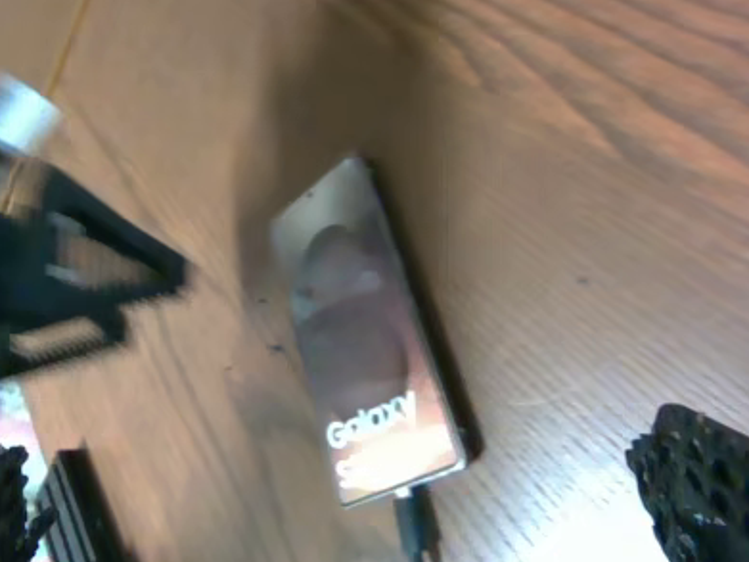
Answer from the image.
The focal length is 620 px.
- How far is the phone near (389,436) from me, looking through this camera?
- 0.278 metres
